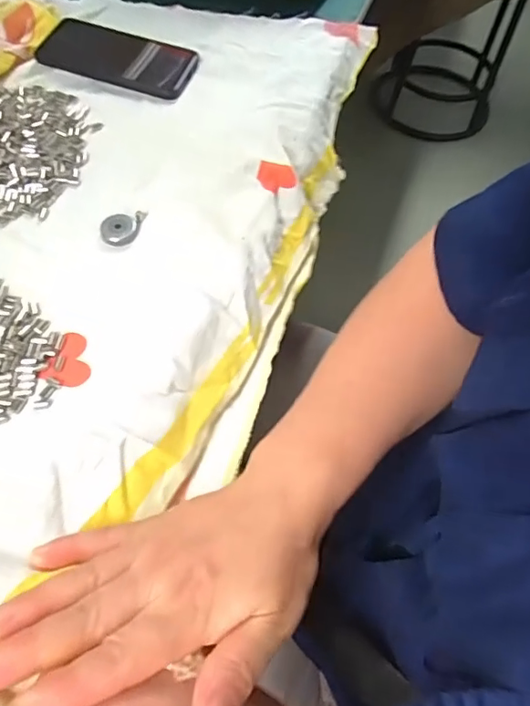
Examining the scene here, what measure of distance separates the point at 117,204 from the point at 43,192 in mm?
67

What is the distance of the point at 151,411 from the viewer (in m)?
0.32

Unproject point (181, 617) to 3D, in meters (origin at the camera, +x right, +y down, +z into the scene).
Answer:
(-0.036, 0.109, 0.220)

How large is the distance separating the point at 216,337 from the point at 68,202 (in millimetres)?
192

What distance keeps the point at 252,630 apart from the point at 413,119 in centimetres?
166.7

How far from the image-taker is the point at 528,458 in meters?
0.24

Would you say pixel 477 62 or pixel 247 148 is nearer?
pixel 247 148

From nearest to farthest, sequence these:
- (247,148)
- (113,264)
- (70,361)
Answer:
(70,361) → (113,264) → (247,148)

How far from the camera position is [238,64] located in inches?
21.32

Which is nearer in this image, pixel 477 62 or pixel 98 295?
pixel 98 295

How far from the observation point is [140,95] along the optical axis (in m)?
0.51

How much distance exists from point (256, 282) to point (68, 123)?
0.847ft

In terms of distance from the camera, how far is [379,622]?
331 mm

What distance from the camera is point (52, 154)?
1.486 feet

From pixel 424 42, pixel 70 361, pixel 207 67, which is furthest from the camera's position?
pixel 424 42

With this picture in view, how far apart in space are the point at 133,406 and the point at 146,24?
1.584 ft

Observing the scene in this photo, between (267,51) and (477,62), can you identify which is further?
(477,62)

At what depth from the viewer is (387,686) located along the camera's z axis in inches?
11.77

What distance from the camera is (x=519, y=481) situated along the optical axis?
241mm

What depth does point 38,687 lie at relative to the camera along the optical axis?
7.61 inches

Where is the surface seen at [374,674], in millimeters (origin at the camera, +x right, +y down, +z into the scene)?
(57, 175, 306)

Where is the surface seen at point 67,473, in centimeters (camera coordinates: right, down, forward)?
(-10.8, 6.4, 27.6)

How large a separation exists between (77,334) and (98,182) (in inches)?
6.24
